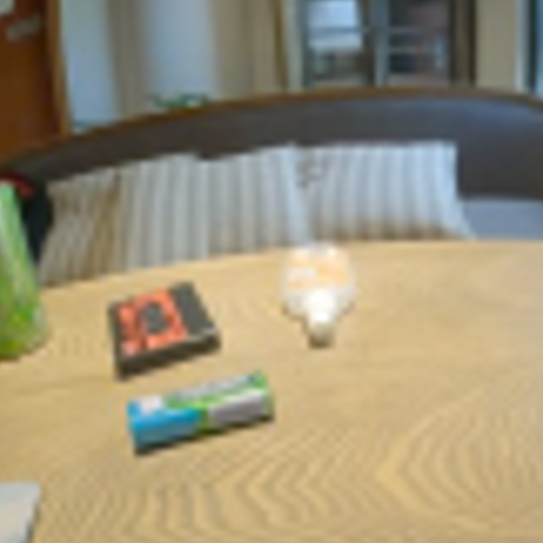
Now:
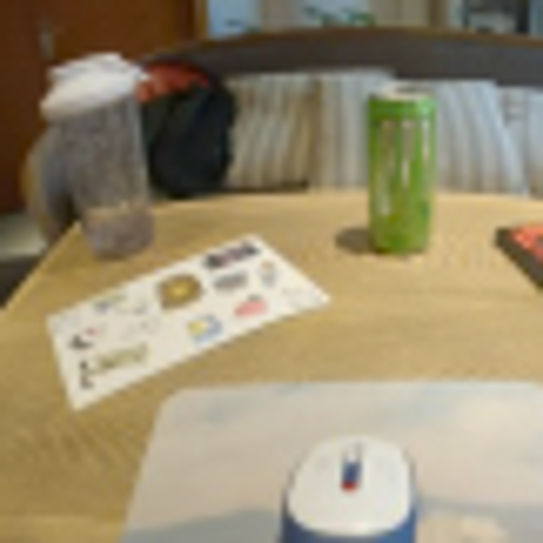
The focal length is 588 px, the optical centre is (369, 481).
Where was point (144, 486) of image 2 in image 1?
out of view
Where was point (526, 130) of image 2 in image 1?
[321, 188]
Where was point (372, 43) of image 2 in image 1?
[175, 126]
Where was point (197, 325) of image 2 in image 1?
out of view
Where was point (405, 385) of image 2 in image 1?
out of view
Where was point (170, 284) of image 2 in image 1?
out of view
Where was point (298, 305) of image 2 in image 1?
out of view
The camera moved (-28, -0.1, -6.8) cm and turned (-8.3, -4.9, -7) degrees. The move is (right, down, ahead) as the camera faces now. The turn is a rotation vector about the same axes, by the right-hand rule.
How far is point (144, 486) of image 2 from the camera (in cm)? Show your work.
Same point in image 1: out of view, so can't triangulate
Depth ≈ 33.3 cm
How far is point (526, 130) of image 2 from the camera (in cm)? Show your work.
Same point in image 1: (321, 188)
Lens distortion: too large to triangulate
Depth ≈ 112.0 cm
